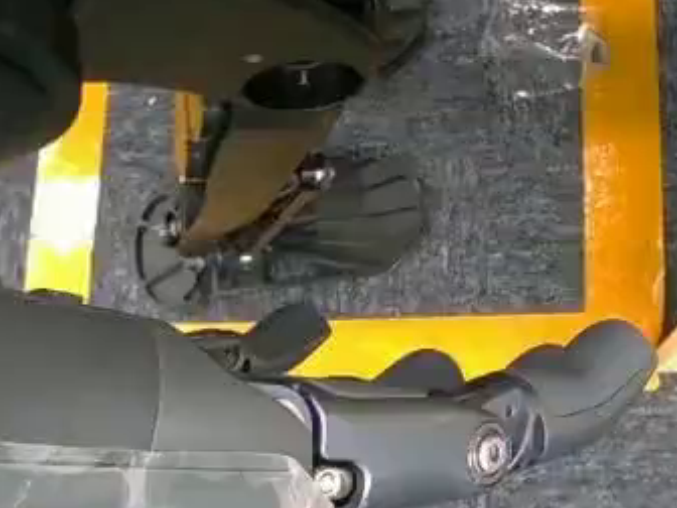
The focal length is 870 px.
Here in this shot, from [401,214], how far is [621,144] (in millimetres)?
187

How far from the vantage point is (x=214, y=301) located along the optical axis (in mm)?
741

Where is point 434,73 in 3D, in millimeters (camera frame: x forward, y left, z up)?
(733, -82, 154)

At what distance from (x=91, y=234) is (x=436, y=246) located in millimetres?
309

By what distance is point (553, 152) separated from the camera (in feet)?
2.28

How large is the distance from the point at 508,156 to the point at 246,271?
23.2 centimetres

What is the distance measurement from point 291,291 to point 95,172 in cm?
22.1

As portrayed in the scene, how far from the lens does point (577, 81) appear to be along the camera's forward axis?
0.70m

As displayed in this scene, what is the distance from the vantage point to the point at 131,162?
31.40 inches

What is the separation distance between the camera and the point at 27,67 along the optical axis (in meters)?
0.21

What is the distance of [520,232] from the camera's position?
0.69 meters

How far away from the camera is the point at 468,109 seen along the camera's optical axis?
2.360 ft

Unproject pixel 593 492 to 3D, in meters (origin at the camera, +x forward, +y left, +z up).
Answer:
(0.641, -0.188, -0.175)

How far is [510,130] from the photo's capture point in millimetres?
708

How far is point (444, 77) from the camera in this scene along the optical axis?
0.73 m

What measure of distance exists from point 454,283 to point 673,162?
0.20 metres

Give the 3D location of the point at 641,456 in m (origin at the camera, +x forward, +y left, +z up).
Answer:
(0.636, -0.223, -0.149)
